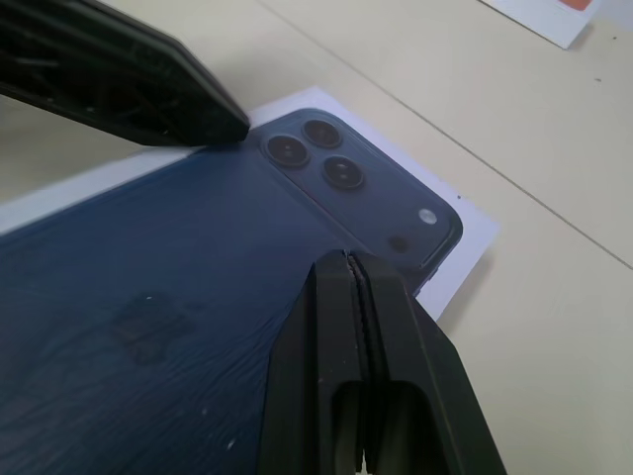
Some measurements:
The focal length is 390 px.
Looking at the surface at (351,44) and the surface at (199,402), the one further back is the surface at (351,44).
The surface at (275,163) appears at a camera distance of 5.3 inches.
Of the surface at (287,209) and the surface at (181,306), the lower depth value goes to the surface at (181,306).
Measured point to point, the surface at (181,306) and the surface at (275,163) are 2.5 inches apart.
